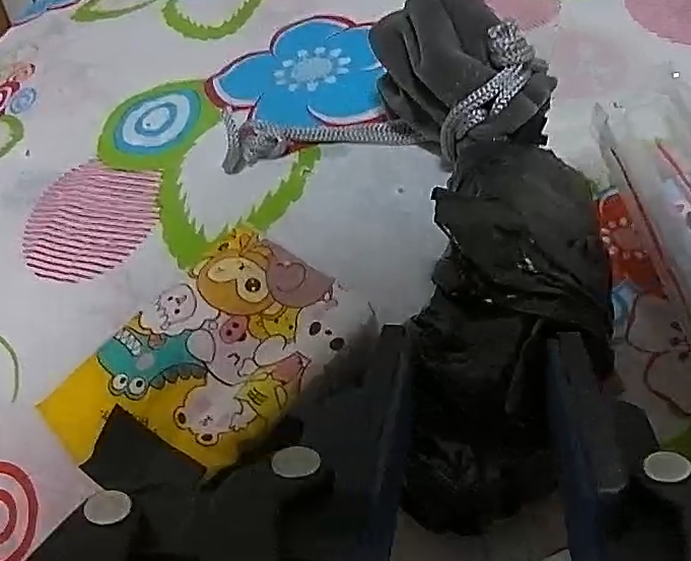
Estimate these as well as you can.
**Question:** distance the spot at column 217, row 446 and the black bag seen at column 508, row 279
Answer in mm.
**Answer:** about 69 mm

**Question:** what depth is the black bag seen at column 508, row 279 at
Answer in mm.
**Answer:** about 121 mm

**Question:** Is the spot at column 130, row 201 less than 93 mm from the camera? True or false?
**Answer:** false

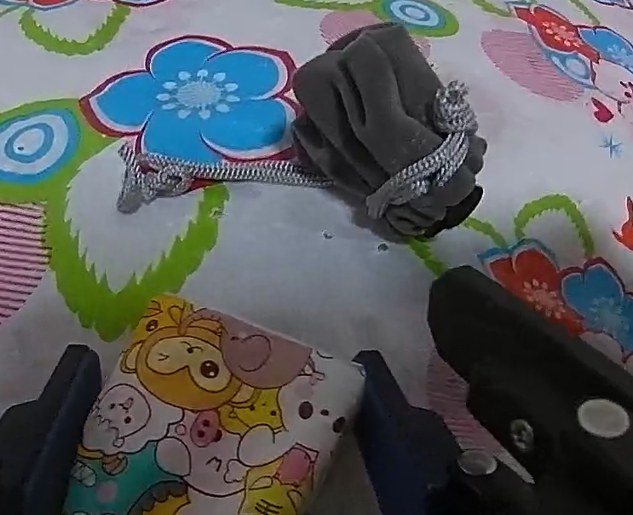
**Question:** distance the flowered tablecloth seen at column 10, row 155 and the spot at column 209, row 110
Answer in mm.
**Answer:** about 75 mm

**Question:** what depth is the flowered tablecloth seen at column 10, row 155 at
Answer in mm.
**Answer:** about 159 mm

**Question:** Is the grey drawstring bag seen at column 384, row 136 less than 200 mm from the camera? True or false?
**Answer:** true

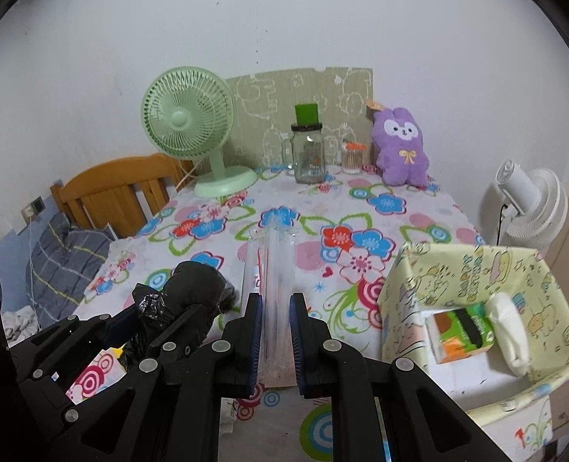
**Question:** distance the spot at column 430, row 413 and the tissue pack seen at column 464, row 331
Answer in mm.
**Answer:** about 182 mm

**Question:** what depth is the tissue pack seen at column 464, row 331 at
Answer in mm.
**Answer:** about 164 mm

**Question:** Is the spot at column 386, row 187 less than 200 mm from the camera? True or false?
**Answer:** false

